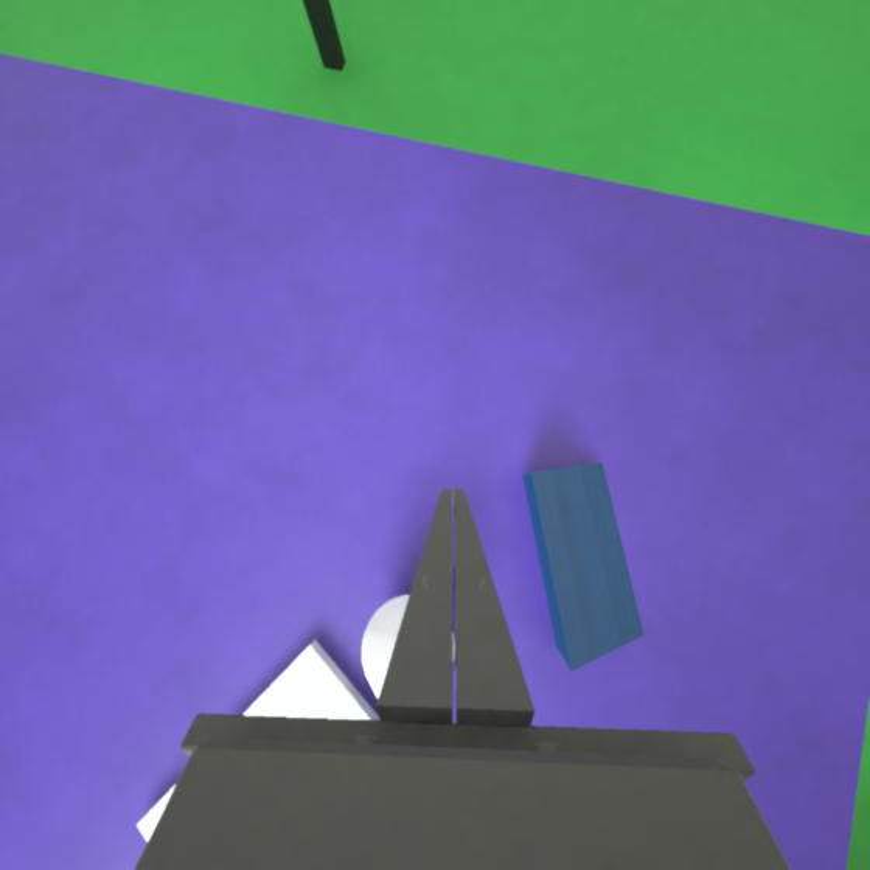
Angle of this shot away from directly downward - 11 degrees
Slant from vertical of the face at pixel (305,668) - 90 degrees
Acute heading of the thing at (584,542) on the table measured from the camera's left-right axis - 81 degrees
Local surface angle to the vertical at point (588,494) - 62 degrees
